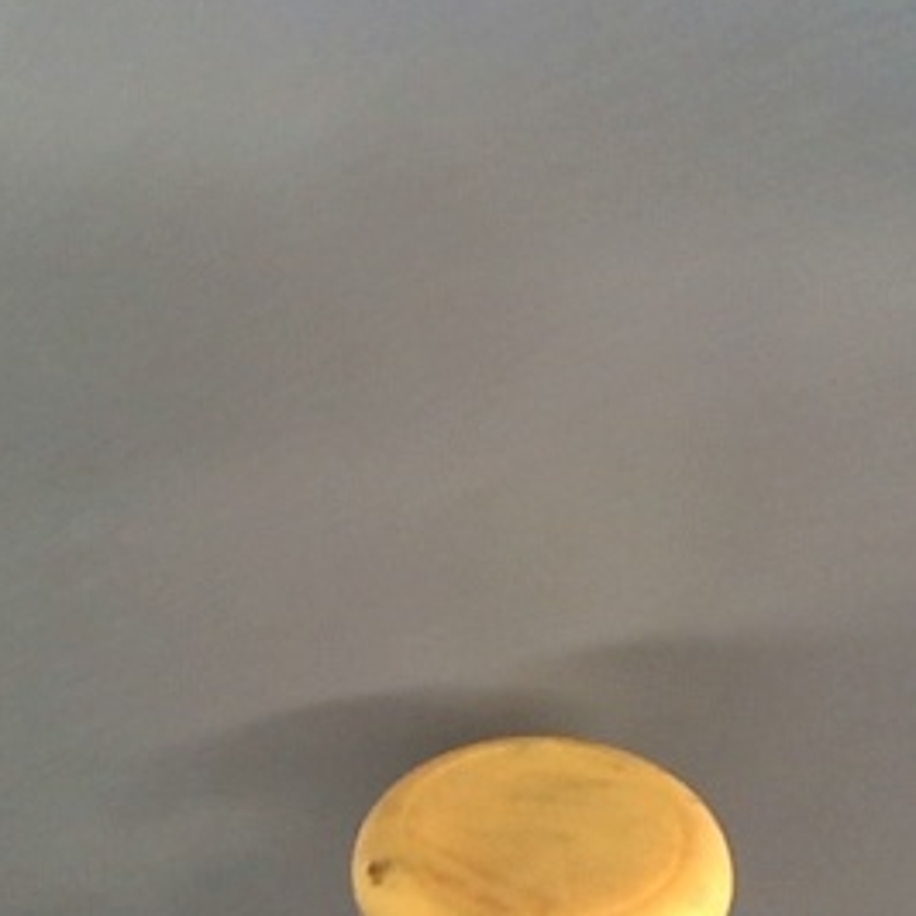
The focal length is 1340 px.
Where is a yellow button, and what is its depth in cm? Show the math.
Location: (538, 869)
Edge pixels: (356, 874), (731, 874)
Apparent size = 731 - 356 = 375 px
Actual size: about 3.8 cm
Distance from the camera = focal length * actual size / apparent size = 1340 * 3.8 / 375 = 13.6 cm
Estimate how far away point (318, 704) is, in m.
0.173
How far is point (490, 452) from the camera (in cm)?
16.2
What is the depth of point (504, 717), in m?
0.178
